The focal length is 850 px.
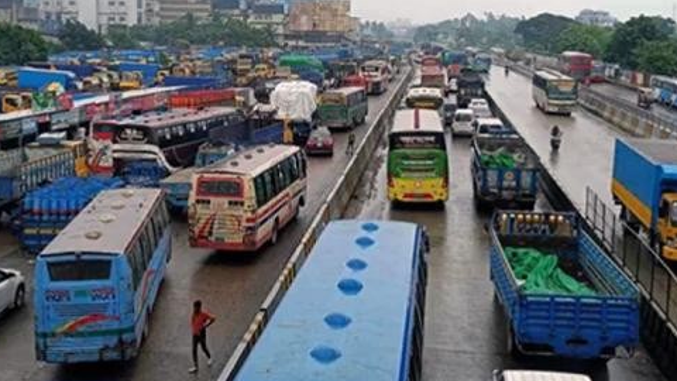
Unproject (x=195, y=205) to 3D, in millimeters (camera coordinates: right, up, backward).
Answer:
(-3368, -348, -19800)

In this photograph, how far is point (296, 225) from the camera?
2455cm

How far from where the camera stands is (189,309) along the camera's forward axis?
16984mm

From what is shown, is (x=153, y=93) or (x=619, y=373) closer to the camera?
(x=619, y=373)

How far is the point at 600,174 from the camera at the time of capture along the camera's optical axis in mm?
33742

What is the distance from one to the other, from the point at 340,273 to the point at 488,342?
516 cm

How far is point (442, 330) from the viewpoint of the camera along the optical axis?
1587cm

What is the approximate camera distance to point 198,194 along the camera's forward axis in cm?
1979

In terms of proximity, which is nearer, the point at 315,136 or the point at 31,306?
the point at 31,306

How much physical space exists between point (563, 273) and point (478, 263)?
13.2ft

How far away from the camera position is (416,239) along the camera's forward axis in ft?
44.8

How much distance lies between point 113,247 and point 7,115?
2880 centimetres

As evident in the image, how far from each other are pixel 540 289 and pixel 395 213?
37.2 ft

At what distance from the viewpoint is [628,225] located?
75.8ft

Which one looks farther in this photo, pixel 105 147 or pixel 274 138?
pixel 274 138

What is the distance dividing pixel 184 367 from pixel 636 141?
1517 centimetres

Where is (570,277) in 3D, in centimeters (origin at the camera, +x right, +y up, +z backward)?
(453, -169, -1677)

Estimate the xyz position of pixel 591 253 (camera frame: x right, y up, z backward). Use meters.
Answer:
(4.98, -1.23, -16.88)

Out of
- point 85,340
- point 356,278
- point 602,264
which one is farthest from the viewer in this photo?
point 602,264

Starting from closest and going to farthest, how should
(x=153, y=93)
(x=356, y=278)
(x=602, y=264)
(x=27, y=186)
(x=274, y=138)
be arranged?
1. (x=356, y=278)
2. (x=602, y=264)
3. (x=27, y=186)
4. (x=274, y=138)
5. (x=153, y=93)

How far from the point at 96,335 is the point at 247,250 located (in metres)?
7.19

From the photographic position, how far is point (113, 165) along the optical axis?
2691 cm

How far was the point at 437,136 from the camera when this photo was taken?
2633 cm
